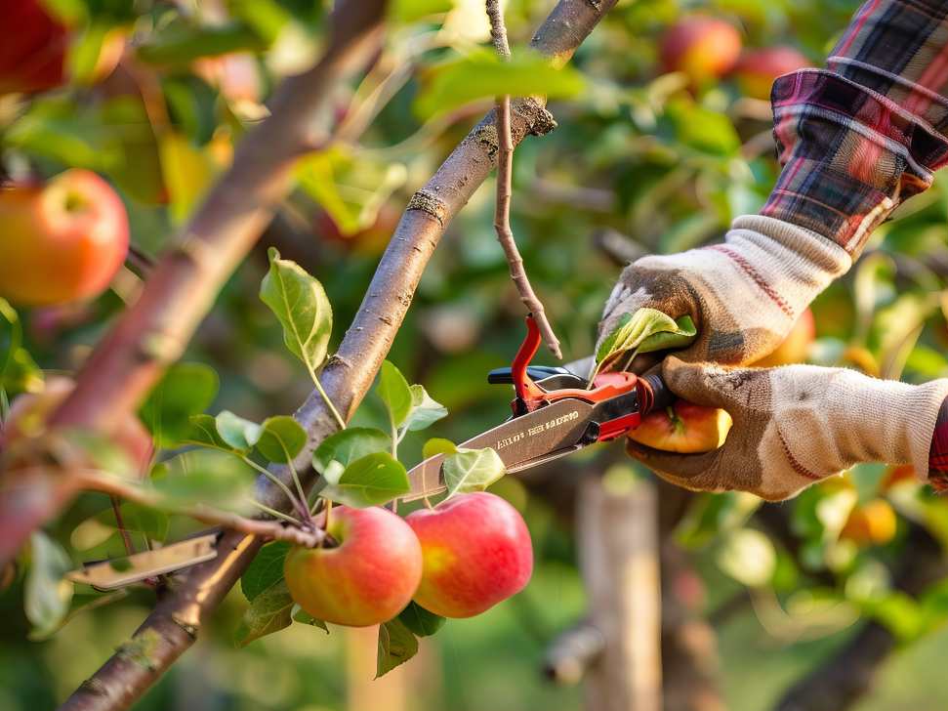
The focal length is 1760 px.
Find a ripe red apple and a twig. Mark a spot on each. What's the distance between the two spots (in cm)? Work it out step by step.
Ripe red apple: at (357, 568), depth ~ 92.2 cm
Twig: at (199, 510), depth ~ 82.8 cm
Offset in the image plane ~ 7.3 cm
Depth offset = 92.2 - 82.8 = 9.4 cm
Straight-line distance = sqrt(offset in the image plane**2 + depth offset**2) = sqrt(7.3**2 + 9.4**2) = 11.9 cm
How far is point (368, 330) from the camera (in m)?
1.020
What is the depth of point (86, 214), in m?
0.877
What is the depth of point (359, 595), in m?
0.924
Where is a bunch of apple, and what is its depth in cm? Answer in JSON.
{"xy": [414, 562], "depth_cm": 95.7}
